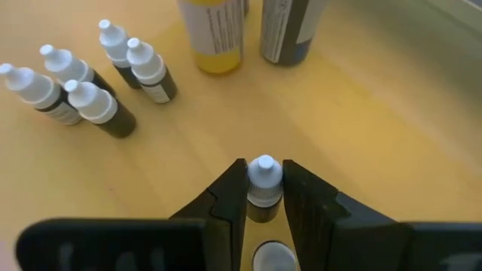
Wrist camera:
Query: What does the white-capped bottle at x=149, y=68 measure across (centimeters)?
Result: 1.7
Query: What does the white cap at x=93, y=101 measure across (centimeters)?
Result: 1.5
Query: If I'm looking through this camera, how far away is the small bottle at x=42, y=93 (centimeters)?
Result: 13.2
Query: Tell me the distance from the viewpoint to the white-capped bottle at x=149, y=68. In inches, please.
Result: 5.2
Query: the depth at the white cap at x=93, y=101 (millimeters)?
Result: 122
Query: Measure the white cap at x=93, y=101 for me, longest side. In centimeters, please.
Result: 2.7
